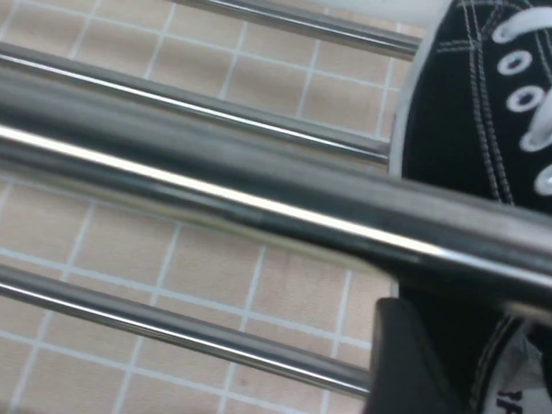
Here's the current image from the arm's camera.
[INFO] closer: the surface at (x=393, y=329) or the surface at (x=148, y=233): the surface at (x=393, y=329)
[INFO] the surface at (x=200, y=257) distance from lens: 28.4 cm
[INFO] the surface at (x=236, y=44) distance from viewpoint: 35.3 cm
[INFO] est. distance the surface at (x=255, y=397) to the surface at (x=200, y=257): 7.8 cm
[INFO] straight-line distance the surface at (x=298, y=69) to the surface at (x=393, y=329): 27.2 cm
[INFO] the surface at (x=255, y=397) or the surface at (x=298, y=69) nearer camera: the surface at (x=255, y=397)
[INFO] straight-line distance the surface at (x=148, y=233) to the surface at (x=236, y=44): 14.7 cm
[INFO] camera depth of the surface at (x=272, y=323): 27.0 cm
